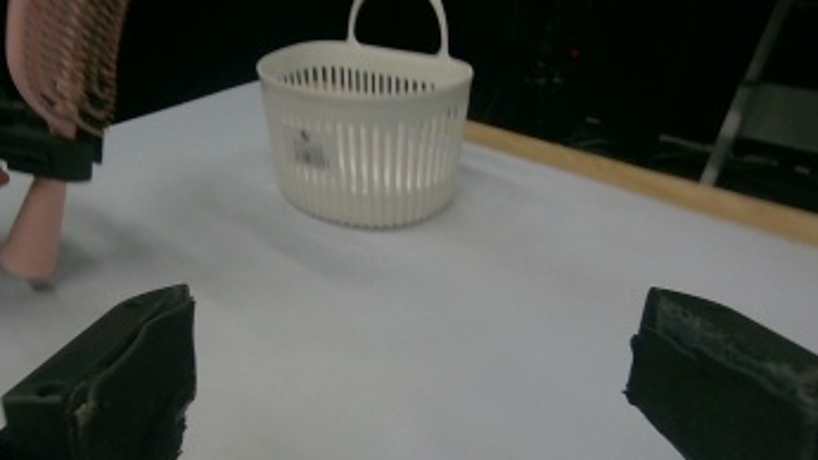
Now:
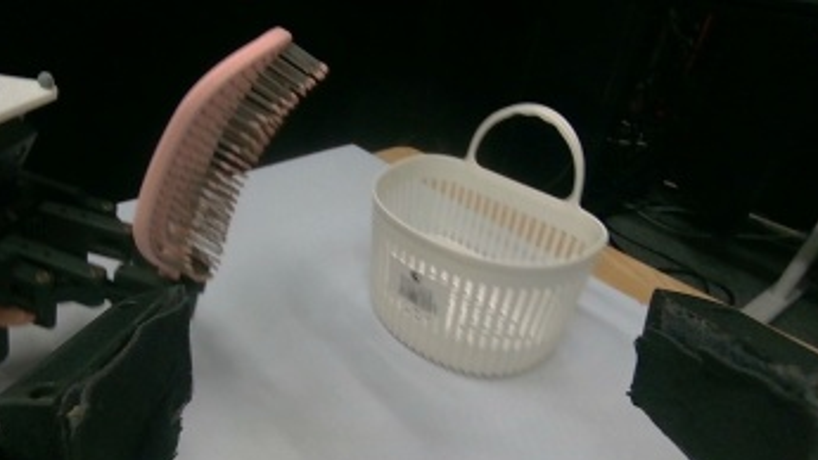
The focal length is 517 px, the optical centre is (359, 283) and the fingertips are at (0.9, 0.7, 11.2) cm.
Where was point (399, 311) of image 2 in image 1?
[300, 180]
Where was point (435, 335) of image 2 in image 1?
[334, 193]
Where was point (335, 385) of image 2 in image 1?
[249, 252]
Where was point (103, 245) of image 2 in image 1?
out of view
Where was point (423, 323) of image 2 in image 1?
[322, 184]
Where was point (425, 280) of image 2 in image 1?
[313, 136]
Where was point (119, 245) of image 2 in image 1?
[12, 119]
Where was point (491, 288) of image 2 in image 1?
[371, 127]
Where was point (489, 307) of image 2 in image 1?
[374, 148]
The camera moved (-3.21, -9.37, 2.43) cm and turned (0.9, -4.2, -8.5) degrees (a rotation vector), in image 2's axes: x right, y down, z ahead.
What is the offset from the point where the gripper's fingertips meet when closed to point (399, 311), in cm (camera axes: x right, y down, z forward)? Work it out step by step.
In image 1: (300, 180)
Lens distortion: small
Corrected for the turn = (300, 180) rotated by (-0.9, 4.2, 8.5) degrees = (353, 184)
Parallax in y = 184 − 311 = -127 px
Pixels from centre = 184 − 283 = -99 px
Depth = (focal length × move down − pixels from centre × move ahead) / parallax = (517 × (-9.37) − (-99) × 2.43) / (-127) = (-4844.29 − (-240.57)) / (-127) = -4603.72 / (-127) = 36.2 cm
Right of the camera = (x − centre x) × depth / focal length = (399 − 359) × 36.2 / 517 = 2.8 cm
Down from the camera = (y − centre y) × depth / focal length = (311 − 283) × 36.2 / 517 = 2.0 cm
From the fingertips = (right, down, depth) − fingertips = (2.8, 2.0, 36.2) − (0.9, 0.7, 11.2) = (1.9, 1.3, 25.0) cm
Between the fingers? no
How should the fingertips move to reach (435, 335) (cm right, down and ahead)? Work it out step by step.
In image 1: (334, 193)
Lens distortion: small
Corrected for the turn = (334, 193) rotated by (-0.9, 4.2, 8.5) degrees = (385, 201)
Parallax in y = 201 − 335 = -134 px
Pixels from centre = 201 − 283 = -82 px
Depth = (focal length × move down − pixels from centre × move ahead) / parallax = (517 × (-9.37) − (-82) × 2.43) / (-134) = (-4844.29 − (-199.26)) / (-134) = -4645.03 / (-134) = 34.7 cm
Right of the camera = (x − centre x) × depth / focal length = (435 − 359) × 34.7 / 517 = 5.1 cm
Down from the camera = (y − centre y) × depth / focal length = (335 − 283) × 34.7 / 517 = 3.5 cm
From the fingertips = (right, down, depth) − fingertips = (5.1, 3.5, 34.7) − (0.9, 0.7, 11.2) = (4.2, 2.8, 23.5) cm
Between the fingers? no
